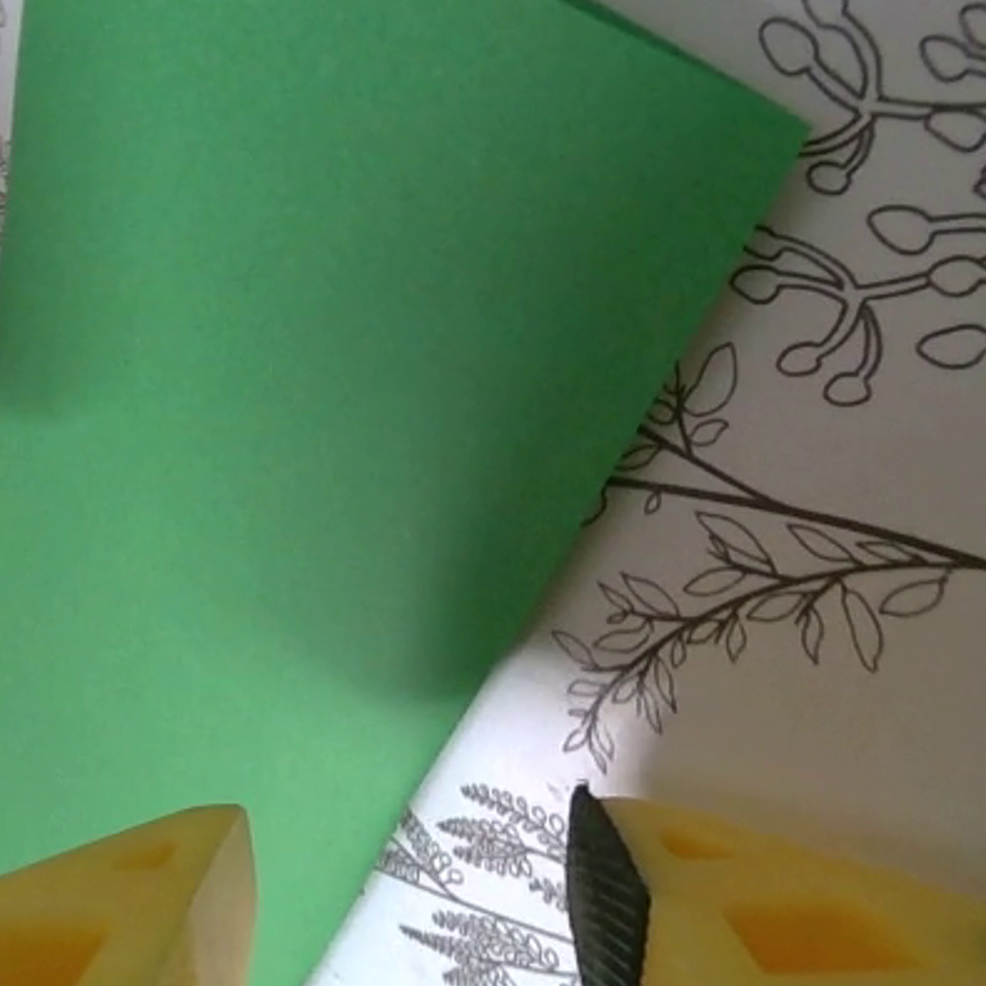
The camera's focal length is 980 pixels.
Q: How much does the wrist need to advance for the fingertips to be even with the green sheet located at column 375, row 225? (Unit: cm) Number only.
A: 2.9
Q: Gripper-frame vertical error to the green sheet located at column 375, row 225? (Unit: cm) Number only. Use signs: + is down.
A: -5.3
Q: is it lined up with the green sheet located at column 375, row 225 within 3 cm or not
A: no
